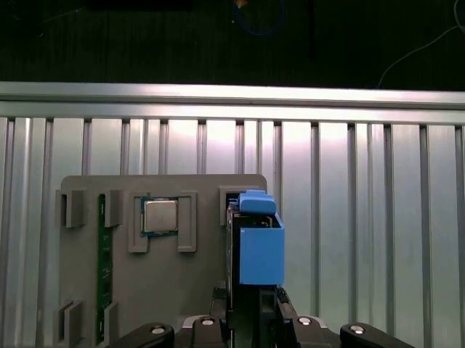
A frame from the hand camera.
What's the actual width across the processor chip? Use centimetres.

3.1

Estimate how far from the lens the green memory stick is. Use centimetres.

26.3

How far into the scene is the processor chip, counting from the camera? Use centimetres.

27.6

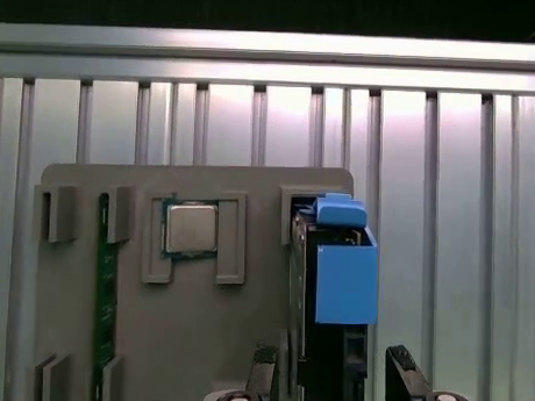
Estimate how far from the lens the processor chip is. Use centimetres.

29.0

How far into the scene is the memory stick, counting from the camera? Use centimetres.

28.2

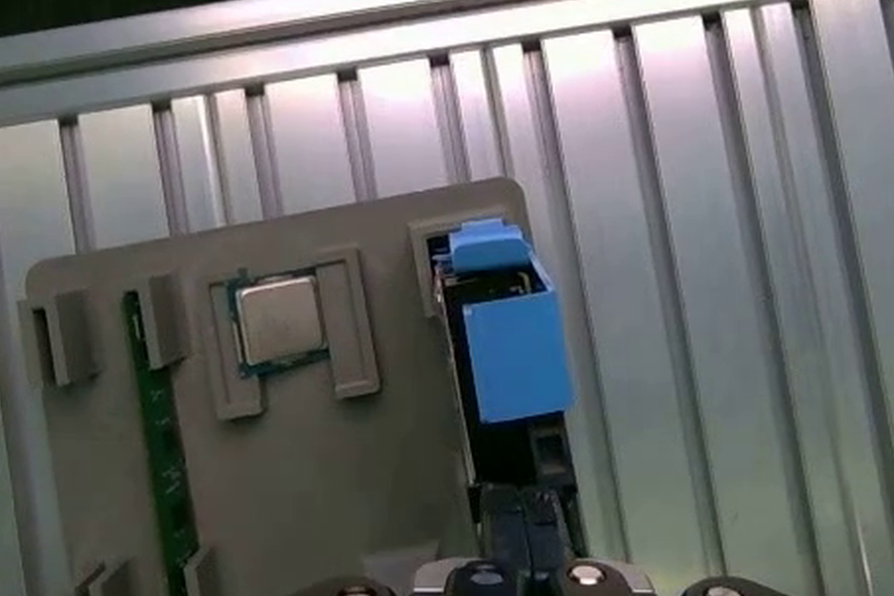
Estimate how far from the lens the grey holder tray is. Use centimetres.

31.1

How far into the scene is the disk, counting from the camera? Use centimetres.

16.8

